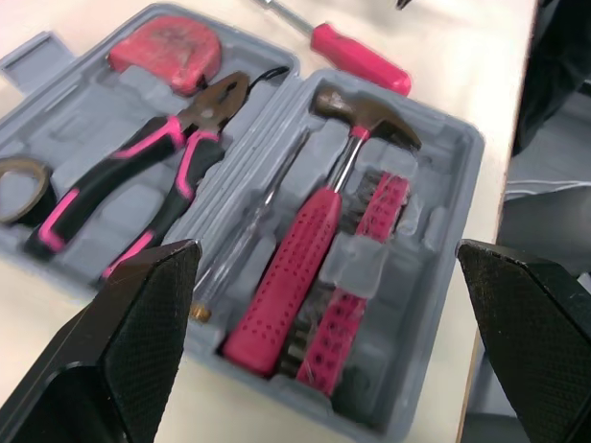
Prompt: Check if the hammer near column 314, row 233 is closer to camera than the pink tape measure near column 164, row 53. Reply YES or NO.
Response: YES

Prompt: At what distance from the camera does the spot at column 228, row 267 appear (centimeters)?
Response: Roughly 18.4 centimeters.

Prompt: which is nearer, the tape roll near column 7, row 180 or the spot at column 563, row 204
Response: The tape roll near column 7, row 180 is closer to the camera.

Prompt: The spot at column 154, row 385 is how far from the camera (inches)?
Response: The camera is 2.8 inches from the spot at column 154, row 385.

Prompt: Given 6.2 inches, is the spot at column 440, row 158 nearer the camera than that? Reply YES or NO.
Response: NO

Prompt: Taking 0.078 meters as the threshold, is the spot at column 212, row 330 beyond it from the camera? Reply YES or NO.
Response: YES

